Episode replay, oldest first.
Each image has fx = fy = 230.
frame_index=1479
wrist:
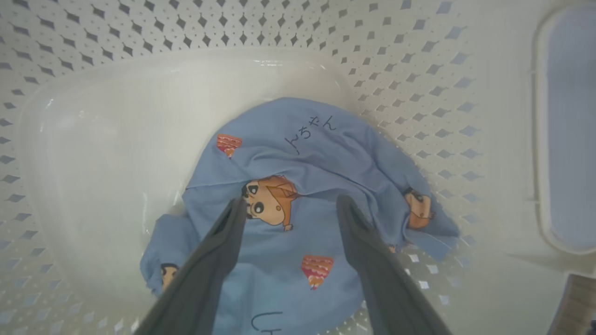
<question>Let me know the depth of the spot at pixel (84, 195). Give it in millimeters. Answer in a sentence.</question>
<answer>From the lens, the spot at pixel (84, 195) is about 153 mm away.</answer>
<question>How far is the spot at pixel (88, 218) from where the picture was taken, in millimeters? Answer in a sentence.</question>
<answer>The camera is separated from the spot at pixel (88, 218) by 154 mm.</answer>
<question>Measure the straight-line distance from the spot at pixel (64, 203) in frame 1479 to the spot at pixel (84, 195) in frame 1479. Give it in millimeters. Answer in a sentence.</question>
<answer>The 3D distance between the spot at pixel (64, 203) in frame 1479 and the spot at pixel (84, 195) in frame 1479 comes to 13 mm.</answer>
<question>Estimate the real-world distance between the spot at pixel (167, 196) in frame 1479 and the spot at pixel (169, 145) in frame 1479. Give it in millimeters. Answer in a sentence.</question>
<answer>Taking depth into account, the spot at pixel (167, 196) in frame 1479 and the spot at pixel (169, 145) in frame 1479 are 37 mm apart.</answer>
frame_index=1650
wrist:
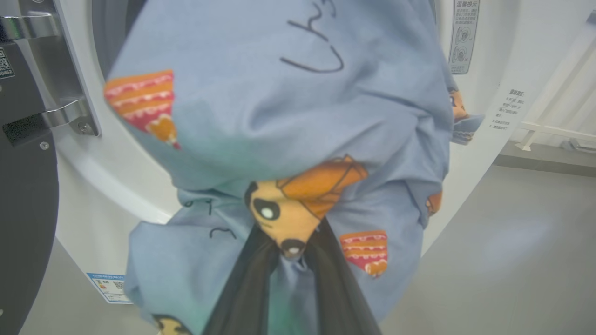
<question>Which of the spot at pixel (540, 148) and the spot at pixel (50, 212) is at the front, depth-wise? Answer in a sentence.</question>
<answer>Checking the spot at pixel (540, 148) against the spot at pixel (50, 212), the one with less depth is the spot at pixel (50, 212).</answer>
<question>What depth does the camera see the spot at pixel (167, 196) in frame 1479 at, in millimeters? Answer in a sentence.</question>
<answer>The range from the camera to the spot at pixel (167, 196) in frame 1479 is 168 mm.</answer>
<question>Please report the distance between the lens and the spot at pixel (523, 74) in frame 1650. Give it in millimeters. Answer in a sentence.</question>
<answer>The estimated depth of the spot at pixel (523, 74) in frame 1650 from the camera is 219 mm.</answer>
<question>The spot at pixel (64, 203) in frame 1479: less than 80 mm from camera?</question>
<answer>no</answer>
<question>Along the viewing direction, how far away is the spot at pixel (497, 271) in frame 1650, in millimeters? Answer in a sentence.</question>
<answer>In camera coordinates, the spot at pixel (497, 271) in frame 1650 has a depth of 631 mm.</answer>
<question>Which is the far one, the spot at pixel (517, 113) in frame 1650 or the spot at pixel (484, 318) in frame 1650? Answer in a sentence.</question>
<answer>Out of the spot at pixel (517, 113) in frame 1650 and the spot at pixel (484, 318) in frame 1650, the one further from the camera is the spot at pixel (484, 318) in frame 1650.</answer>
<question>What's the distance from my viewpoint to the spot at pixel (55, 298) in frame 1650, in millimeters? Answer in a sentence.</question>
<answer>The distance between the lens and the spot at pixel (55, 298) in frame 1650 is 406 mm.</answer>
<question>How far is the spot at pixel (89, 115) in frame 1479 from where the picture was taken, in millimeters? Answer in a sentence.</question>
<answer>The distance from the camera to the spot at pixel (89, 115) in frame 1479 is 145 mm.</answer>
